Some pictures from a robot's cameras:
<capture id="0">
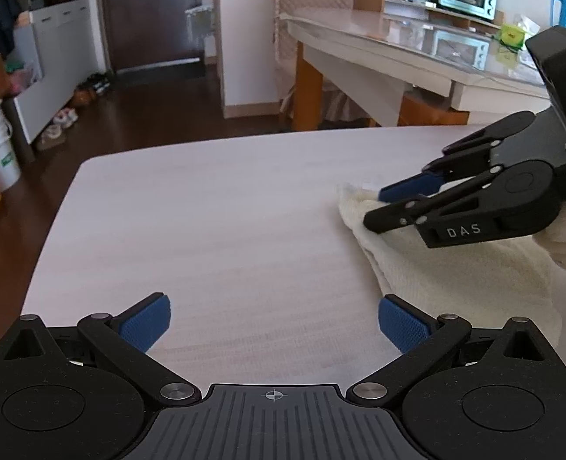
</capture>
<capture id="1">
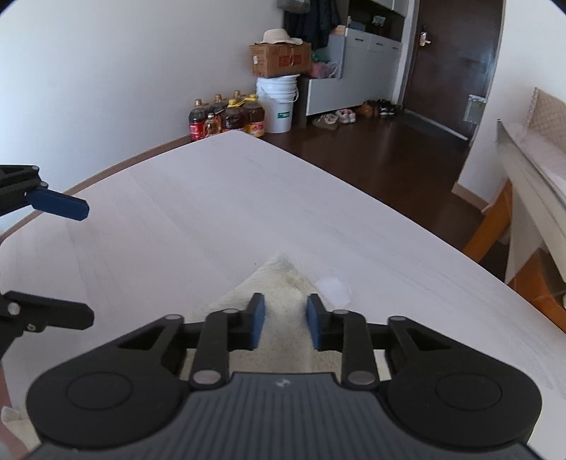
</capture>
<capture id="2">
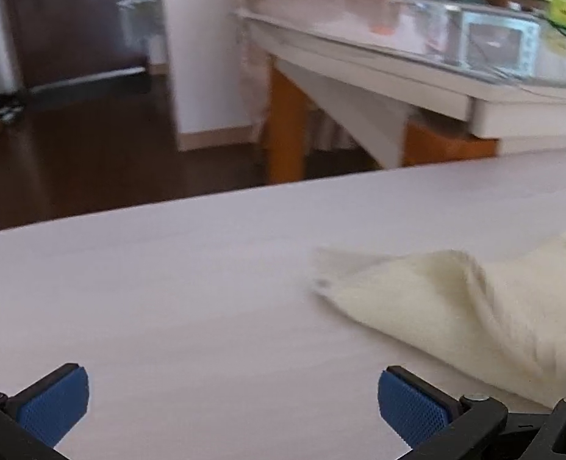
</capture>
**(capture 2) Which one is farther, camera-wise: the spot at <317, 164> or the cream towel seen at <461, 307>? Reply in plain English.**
It's the spot at <317, 164>.

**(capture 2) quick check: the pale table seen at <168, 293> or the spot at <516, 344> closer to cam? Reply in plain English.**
The spot at <516, 344> is closer to the camera.

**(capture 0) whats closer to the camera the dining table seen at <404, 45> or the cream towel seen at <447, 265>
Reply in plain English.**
Looks like the cream towel.

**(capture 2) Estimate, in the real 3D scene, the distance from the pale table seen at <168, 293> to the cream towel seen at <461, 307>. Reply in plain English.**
I'd say 18.2 centimeters.

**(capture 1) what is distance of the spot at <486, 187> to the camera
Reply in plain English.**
It's 129.8 centimeters away.

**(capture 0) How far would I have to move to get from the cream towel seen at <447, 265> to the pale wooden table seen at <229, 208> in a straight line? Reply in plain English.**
approx 17.9 centimeters

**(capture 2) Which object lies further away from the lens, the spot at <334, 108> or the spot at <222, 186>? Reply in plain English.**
I think the spot at <222, 186>.

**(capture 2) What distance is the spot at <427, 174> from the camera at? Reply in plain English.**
Depth: 42.9 centimeters.

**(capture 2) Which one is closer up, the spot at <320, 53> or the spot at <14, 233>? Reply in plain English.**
It's the spot at <14, 233>.

